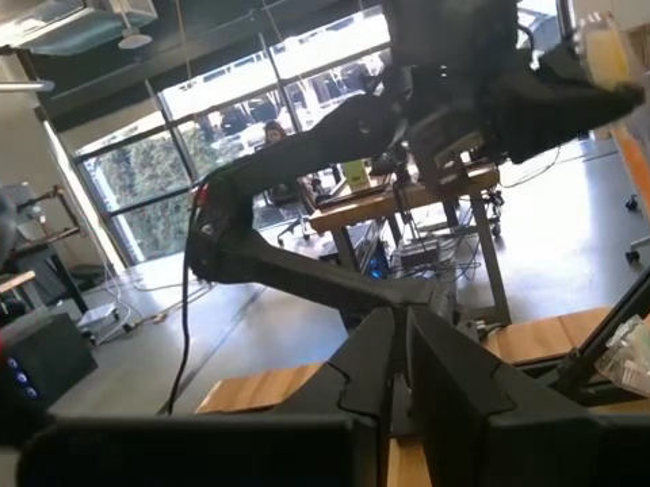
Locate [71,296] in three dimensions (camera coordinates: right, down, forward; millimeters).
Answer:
(-2378, 505, 4317)

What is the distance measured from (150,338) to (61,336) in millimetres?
621

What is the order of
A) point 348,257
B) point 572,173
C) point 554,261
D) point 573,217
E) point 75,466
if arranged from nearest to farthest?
point 75,466 < point 348,257 < point 554,261 < point 573,217 < point 572,173

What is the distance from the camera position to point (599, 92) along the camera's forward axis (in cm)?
23.9

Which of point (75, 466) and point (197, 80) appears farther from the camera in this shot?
point (197, 80)

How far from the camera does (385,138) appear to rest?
1.284 feet

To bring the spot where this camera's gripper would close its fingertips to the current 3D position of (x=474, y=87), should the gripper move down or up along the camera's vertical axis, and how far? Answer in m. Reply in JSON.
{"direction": "up", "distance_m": 0.133}

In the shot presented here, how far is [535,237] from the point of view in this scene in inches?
116.27

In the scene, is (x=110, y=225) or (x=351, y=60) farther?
(x=110, y=225)

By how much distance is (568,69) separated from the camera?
272 mm

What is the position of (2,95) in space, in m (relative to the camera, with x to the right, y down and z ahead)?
(-3.328, -1.536, 4.818)

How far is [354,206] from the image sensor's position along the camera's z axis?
5.929ft

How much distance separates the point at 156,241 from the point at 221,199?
16.815ft

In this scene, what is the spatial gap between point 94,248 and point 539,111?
18.145ft

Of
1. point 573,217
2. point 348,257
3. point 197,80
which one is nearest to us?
point 348,257

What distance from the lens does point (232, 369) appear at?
8.779 ft

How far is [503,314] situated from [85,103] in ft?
15.896

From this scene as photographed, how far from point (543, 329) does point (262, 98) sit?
429.1 centimetres

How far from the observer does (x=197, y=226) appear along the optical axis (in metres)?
0.505

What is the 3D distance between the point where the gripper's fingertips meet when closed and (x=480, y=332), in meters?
0.562

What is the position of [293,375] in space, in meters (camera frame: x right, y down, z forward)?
(-0.051, 0.216, 0.723)

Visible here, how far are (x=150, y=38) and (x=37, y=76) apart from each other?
1.403 meters

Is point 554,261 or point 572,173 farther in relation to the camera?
point 572,173

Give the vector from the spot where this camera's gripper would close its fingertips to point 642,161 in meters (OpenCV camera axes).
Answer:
(0.170, -0.069, 0.136)

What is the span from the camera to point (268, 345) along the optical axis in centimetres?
280.3

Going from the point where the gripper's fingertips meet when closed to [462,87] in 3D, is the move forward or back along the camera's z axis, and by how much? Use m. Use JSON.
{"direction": "forward", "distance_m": 0.209}

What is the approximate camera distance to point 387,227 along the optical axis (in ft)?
10.260
